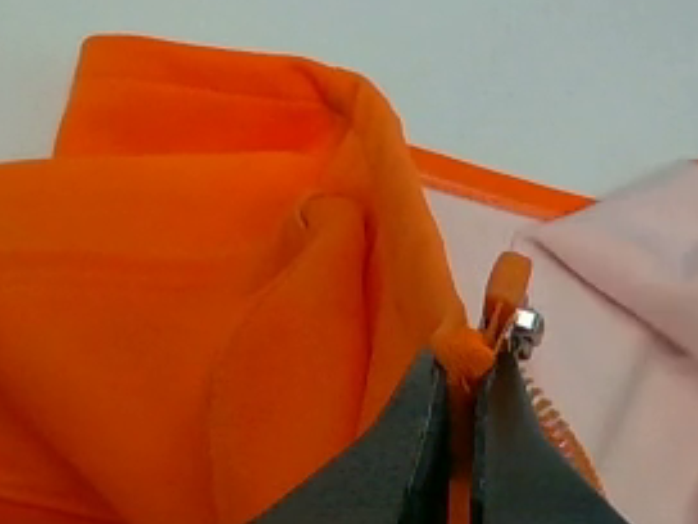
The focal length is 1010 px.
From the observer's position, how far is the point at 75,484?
0.321 m

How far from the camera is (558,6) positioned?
57.2cm

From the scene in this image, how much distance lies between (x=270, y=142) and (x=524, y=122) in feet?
0.616

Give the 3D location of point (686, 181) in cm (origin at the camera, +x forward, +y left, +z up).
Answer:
(54.2, -18.8, 4.5)

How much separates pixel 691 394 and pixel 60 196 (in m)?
0.313

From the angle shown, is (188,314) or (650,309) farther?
(650,309)

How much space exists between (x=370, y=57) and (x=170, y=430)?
254 mm

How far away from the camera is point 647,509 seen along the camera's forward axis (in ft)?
1.486

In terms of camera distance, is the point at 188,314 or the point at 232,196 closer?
the point at 188,314

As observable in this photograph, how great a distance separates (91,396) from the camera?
0.298 meters

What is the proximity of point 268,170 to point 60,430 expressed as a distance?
119 millimetres

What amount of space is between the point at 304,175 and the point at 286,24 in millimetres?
129

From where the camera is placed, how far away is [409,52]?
1.661 ft

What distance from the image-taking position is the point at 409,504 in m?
0.089

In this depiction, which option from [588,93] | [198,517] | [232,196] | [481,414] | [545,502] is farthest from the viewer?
[588,93]

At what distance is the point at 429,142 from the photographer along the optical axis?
493 mm

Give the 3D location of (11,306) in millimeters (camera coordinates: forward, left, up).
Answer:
(306, 95, -13)

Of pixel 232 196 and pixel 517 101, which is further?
pixel 517 101

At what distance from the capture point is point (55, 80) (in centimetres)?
41.5

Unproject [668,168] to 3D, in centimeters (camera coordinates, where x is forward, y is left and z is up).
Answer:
(55.9, -18.4, 5.4)

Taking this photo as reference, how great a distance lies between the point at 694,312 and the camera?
47.5 cm

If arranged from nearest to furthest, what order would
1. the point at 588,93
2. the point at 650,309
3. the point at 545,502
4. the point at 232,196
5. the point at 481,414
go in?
the point at 545,502 → the point at 481,414 → the point at 232,196 → the point at 650,309 → the point at 588,93

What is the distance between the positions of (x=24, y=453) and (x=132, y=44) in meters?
0.169
